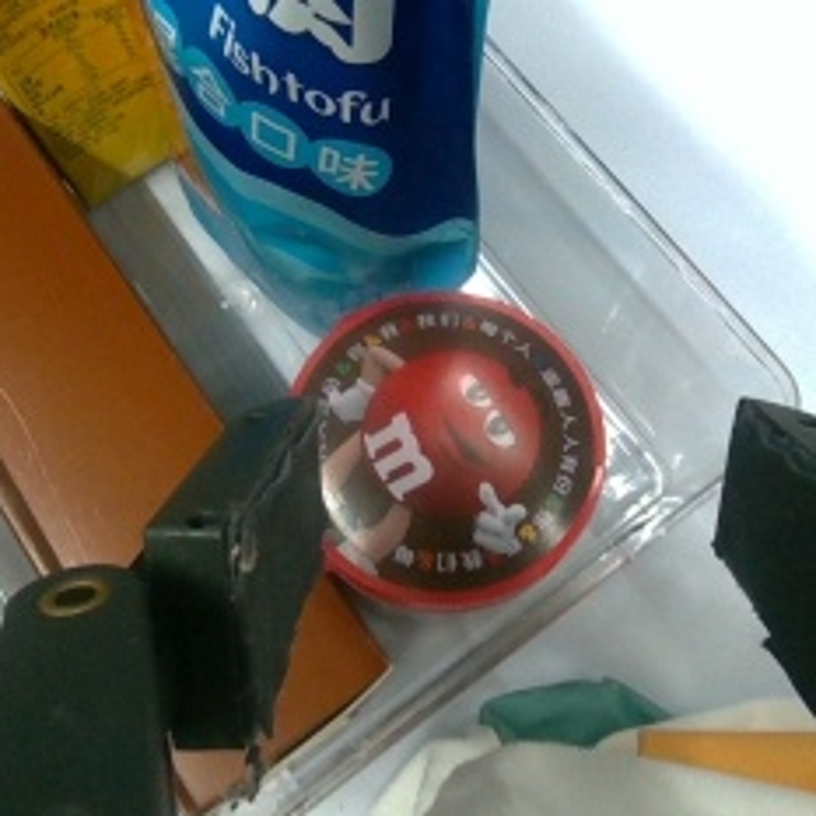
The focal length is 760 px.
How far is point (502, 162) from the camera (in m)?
0.266
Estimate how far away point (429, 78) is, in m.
0.118
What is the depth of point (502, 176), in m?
0.264
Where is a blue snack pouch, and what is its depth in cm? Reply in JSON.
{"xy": [327, 85], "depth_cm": 12.0}
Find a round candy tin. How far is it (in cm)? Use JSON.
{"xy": [460, 443], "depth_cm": 15.5}
